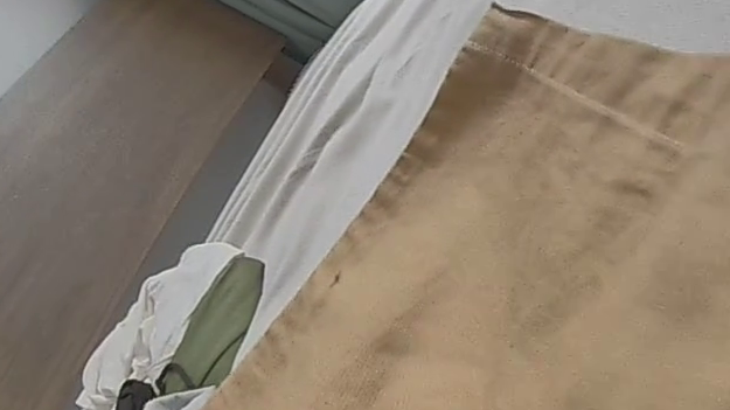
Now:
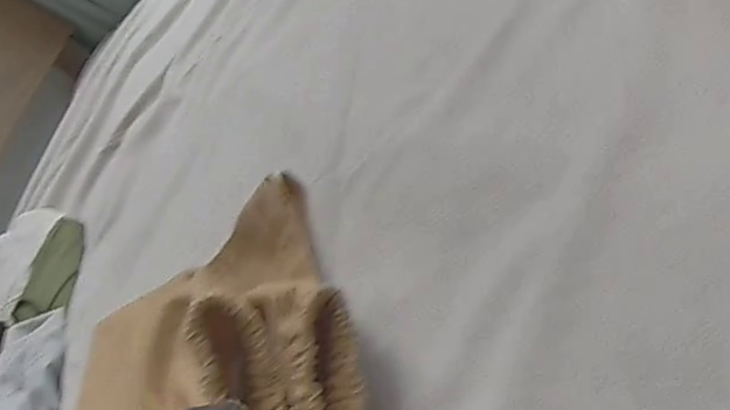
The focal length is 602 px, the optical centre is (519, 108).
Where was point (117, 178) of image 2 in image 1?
[307, 206]
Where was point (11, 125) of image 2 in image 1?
[214, 142]
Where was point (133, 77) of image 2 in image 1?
[341, 84]
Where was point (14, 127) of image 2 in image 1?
[218, 144]
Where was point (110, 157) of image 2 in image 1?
[304, 178]
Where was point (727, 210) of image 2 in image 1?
out of view
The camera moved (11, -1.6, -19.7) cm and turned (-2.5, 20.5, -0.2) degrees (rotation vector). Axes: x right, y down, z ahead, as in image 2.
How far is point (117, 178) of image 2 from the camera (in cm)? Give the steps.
In image 1: (307, 206)
Lens distortion: too large to triangulate
Depth by eye ≈ 59.3 cm
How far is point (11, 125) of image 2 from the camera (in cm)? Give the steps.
In image 1: (214, 142)
Lens distortion: too large to triangulate
Depth by eye ≈ 101.6 cm
